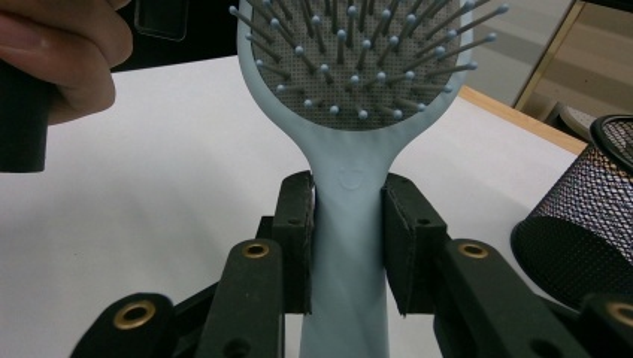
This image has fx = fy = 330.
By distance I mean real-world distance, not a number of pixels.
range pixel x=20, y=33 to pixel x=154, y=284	5.3 inches
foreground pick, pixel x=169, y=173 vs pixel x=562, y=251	pixel x=562, y=251
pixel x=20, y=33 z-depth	4.2 inches
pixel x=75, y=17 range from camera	4.6 inches
